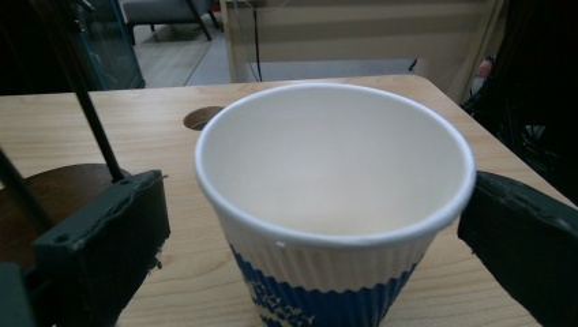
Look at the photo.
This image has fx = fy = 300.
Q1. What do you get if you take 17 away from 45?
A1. Taking 17 away from 45 leaves 28.

Q2. Camera-to-point at (151,15) range?
A2. 274.7 centimeters.

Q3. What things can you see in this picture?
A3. A paper cup, gripper jaws, a wooden table, a chair

Q4. From where this photo was taken, how far away is the point at (183,184)?
A4. 21.3 centimeters.

Q5. Which is nearest the camera out of the point at (172,290) and the point at (398,273)?
A5. The point at (398,273).

Q6. What distance is the white paper cup at (334,205) from the camera at?
A6. 13.0 centimeters.

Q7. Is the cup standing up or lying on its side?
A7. It is standing upright with its open end facing up.

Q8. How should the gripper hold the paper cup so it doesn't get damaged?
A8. Close on its sides gently, because paper walls crush easily.

